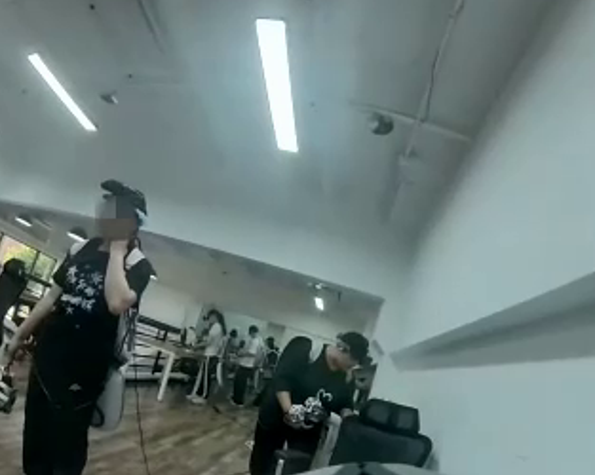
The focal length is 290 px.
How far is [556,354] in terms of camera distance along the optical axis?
651mm

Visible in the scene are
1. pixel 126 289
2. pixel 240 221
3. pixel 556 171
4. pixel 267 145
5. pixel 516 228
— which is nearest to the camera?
pixel 556 171

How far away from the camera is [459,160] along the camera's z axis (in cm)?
241.4

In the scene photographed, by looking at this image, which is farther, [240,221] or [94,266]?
[240,221]

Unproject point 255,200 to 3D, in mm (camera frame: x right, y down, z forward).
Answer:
(-564, -507, 4077)

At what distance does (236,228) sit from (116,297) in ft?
9.336

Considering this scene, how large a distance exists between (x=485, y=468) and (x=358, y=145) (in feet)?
9.285

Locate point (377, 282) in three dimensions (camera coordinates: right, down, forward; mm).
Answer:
(967, 519, 3396)

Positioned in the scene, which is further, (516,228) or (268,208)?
(268,208)

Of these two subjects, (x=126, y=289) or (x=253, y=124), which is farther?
(x=253, y=124)

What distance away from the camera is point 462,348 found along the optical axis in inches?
54.46

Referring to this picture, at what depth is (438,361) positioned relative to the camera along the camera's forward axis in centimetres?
168.6

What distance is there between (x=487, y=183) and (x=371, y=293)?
2.106 m

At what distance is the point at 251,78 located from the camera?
2.756 meters

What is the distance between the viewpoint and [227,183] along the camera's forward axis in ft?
14.003

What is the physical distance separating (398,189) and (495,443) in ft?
8.874

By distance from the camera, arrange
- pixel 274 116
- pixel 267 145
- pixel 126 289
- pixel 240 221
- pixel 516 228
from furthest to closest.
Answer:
pixel 240 221 → pixel 267 145 → pixel 274 116 → pixel 126 289 → pixel 516 228

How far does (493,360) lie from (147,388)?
4.575m

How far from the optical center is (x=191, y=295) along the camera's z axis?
5.293m

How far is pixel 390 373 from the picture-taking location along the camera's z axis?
2.771 m

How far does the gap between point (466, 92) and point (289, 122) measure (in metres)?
1.385

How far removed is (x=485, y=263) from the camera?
1.186 metres

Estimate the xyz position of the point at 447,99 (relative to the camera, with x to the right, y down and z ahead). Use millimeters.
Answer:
(1066, -1108, 2028)
